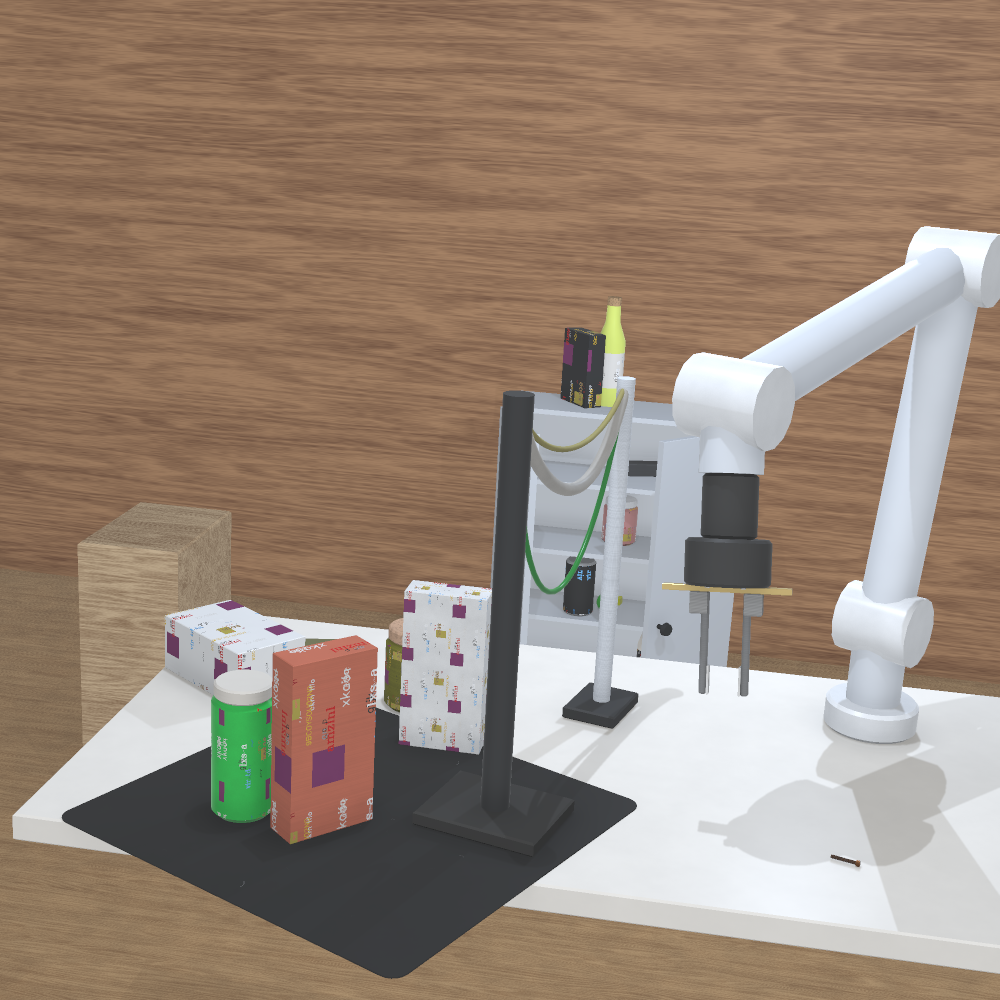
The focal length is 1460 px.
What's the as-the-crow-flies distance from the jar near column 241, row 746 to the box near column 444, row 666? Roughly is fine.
Roughly 27 centimeters in a straight line.
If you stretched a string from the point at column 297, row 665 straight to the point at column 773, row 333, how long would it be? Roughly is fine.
Somewhere around 255 centimeters.
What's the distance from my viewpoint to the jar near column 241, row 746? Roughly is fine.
Close to 139 centimeters.
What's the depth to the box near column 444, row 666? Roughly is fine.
157 centimeters from the camera.
